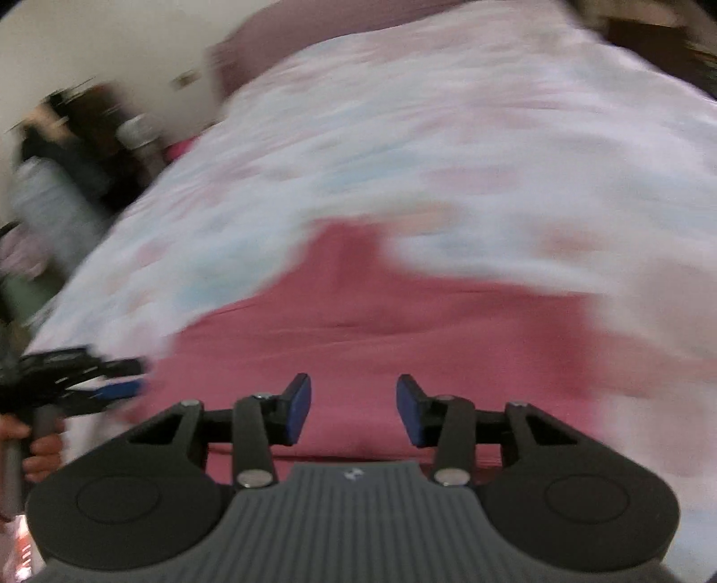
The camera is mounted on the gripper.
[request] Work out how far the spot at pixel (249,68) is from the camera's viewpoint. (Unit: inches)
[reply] 58.1 in.
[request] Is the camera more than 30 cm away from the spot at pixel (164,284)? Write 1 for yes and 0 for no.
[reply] 1
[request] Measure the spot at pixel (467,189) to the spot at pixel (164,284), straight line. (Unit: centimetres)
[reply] 46.6 cm.
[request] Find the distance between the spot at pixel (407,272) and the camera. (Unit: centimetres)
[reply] 29.7 cm.
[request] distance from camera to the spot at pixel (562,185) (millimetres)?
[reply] 308 mm.
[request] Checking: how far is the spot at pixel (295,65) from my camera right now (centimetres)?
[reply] 124.2 cm.
